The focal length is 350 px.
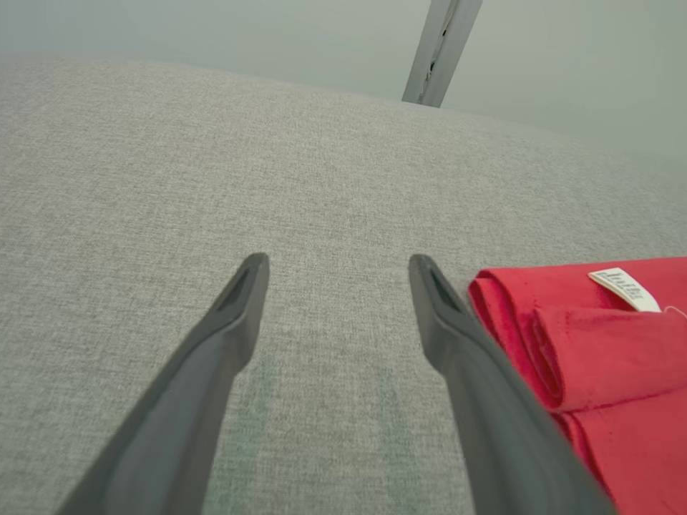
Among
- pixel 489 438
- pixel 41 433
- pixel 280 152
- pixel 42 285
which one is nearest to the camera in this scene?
pixel 489 438

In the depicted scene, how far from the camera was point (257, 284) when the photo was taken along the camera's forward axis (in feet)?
0.30

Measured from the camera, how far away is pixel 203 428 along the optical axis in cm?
6.4

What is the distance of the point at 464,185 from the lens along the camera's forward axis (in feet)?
0.81

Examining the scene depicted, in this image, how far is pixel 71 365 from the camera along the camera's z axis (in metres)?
0.12

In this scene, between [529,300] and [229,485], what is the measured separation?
14.7 cm

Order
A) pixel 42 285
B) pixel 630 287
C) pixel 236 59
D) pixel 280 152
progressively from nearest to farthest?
pixel 42 285 → pixel 630 287 → pixel 280 152 → pixel 236 59

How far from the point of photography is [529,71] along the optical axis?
61.1cm

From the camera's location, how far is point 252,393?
0.13m

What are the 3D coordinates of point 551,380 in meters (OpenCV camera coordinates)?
(0.088, 0.052, 0.150)

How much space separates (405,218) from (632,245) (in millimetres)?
159

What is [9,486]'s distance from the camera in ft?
0.32

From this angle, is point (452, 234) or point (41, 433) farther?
point (452, 234)

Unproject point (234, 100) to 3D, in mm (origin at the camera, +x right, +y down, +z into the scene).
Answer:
(-89, -131, 280)

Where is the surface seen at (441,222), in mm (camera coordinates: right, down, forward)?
(61, -22, 215)

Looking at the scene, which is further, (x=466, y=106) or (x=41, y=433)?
(x=466, y=106)

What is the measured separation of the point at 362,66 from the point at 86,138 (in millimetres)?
510

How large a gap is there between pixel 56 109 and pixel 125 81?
0.07 metres

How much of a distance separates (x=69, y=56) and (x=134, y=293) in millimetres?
309

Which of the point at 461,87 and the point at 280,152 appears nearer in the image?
the point at 280,152

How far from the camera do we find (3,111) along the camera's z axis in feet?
0.72

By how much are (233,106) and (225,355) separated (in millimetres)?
251

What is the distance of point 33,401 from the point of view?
0.368 ft
